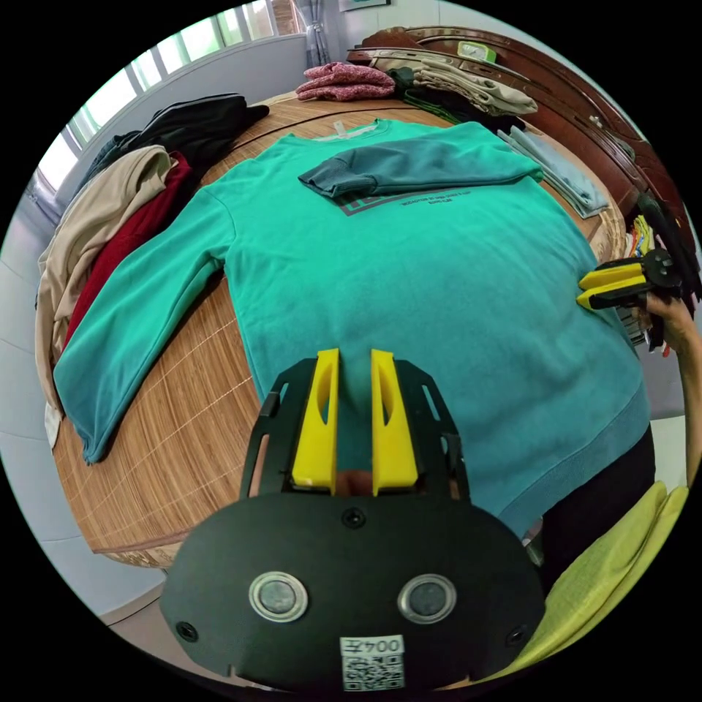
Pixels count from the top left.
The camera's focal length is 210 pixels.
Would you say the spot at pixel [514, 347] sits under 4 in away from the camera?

no

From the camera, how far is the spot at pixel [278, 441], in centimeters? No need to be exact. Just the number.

7

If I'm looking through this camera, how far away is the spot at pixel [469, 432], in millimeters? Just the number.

158

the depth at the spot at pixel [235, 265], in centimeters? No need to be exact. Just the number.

20

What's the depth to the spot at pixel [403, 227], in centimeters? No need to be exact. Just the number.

21

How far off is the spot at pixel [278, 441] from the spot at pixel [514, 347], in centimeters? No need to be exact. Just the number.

21

